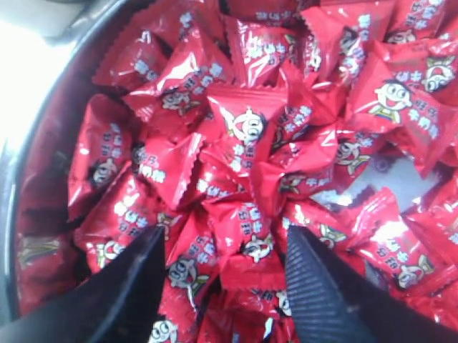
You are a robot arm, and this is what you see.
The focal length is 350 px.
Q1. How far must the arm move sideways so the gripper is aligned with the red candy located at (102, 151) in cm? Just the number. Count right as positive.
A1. -4.5

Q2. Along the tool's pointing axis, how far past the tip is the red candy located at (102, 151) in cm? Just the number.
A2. 2.2

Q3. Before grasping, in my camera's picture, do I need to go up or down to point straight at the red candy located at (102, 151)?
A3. up

